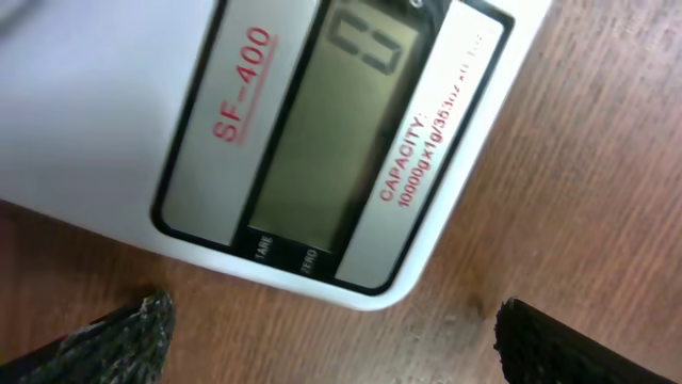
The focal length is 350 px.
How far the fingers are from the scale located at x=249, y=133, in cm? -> approx 5.5 centimeters
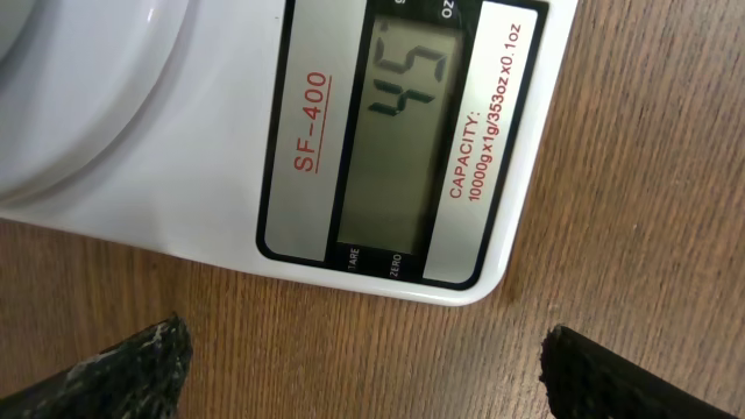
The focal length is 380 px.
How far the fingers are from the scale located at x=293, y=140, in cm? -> approx 5.3 centimeters
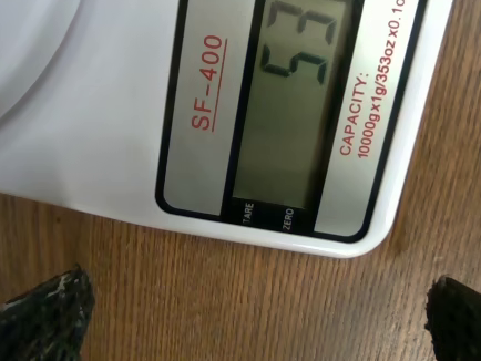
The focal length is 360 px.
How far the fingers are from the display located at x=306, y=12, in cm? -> approx 7.1 centimeters
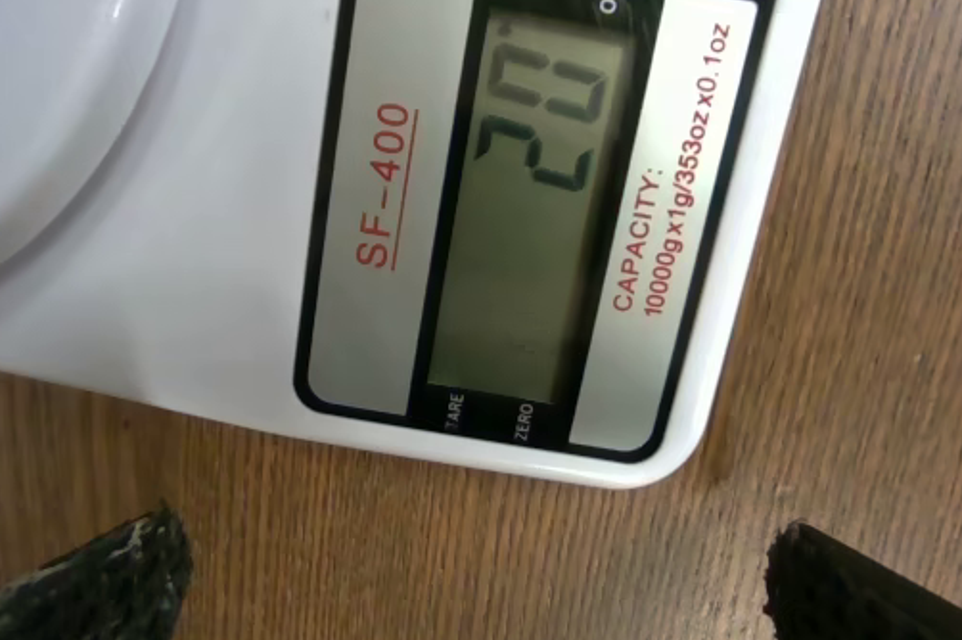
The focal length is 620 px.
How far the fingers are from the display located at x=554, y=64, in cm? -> approx 7.1 centimeters
